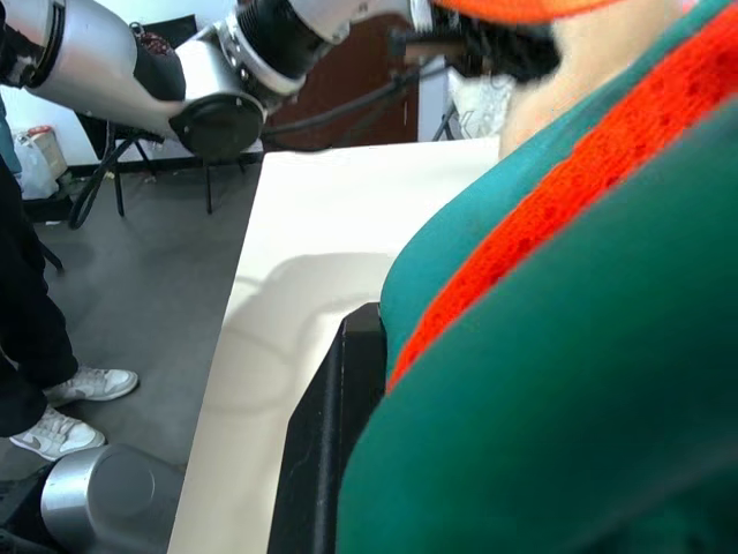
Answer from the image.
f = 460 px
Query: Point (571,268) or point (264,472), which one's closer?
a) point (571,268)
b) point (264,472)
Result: a)
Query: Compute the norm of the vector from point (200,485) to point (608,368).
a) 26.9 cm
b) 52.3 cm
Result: a)
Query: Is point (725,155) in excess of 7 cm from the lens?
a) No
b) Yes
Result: a)
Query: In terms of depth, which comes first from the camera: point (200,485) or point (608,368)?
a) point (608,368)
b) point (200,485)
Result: a)
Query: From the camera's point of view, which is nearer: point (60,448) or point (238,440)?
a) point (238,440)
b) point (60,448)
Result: a)
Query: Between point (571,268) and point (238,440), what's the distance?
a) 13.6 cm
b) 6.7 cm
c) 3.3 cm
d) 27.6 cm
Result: d)
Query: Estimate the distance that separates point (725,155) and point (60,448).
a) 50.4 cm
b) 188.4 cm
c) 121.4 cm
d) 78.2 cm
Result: c)
